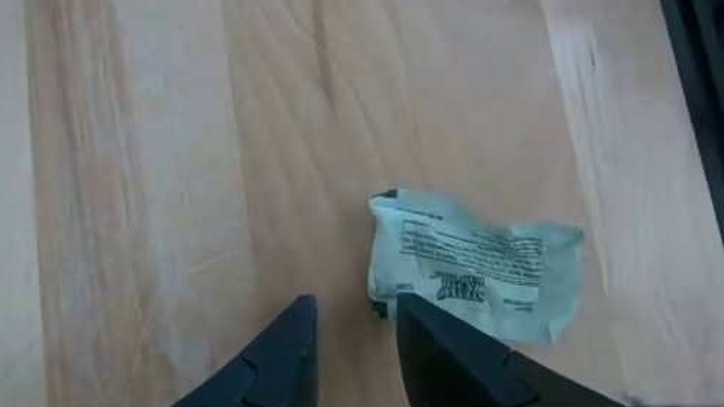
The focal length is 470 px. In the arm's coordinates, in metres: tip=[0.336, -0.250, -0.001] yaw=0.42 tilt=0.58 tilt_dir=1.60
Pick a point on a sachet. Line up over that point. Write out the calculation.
Sachet: at (382, 297)
Going straight down, the gripper lands at: (352, 308)
Gap right in the image ≈ 0.005 m
Gap up in the image ≈ 0.002 m
Image right, in the arm's axes = (cos(yaw), sin(yaw)) = (cos(0.42), sin(0.42)) = (0.913, 0.408)
Image up, in the arm's axes = (-sin(yaw), cos(yaw)) = (-0.408, 0.913)
Move = gap right × image right + gap up × image up = 0.005 × (0.913, 0.408) + 0.002 × (-0.408, 0.913) = (0.004, 0.004) m
Target = tip + move = (0.336, -0.250) + (0.004, 0.004) = (0.340, -0.246) m
Length of the move = √(0.004² + 0.004²) = 0.006 m
Lined up before moving (within 0.02 m)? 0.006 < 0.02, so yes
